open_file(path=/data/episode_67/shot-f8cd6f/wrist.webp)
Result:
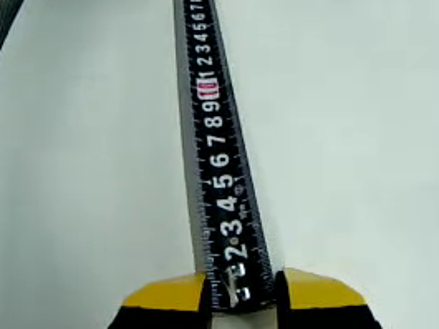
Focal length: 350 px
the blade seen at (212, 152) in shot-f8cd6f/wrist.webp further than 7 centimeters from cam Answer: Yep.
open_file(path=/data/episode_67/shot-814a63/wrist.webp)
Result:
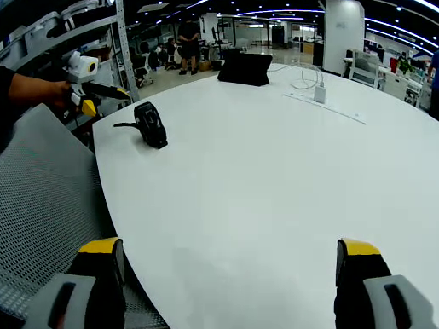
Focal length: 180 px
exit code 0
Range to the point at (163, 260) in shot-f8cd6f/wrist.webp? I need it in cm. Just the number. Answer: 14.1
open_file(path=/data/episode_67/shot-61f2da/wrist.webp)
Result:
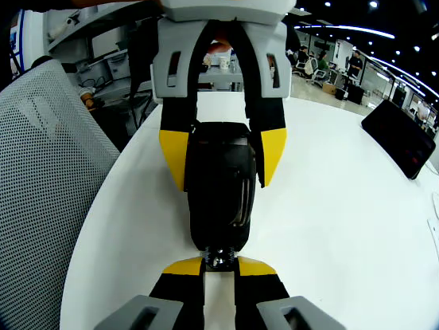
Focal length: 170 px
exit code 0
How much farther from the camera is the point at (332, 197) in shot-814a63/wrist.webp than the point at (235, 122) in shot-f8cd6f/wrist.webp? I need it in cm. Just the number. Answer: 6.5
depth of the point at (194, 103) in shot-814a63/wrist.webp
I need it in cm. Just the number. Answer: 55.7
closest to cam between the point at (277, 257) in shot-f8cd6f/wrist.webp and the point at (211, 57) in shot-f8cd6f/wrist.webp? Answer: point at (277, 257) in shot-f8cd6f/wrist.webp
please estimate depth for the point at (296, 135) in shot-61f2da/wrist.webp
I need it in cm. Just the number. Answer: 27.4
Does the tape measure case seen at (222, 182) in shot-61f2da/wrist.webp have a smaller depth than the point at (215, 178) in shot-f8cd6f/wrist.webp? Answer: Yep.
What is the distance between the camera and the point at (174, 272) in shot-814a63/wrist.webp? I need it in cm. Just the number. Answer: 17.4
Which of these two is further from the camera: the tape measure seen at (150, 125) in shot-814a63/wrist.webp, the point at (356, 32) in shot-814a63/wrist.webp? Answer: point at (356, 32) in shot-814a63/wrist.webp
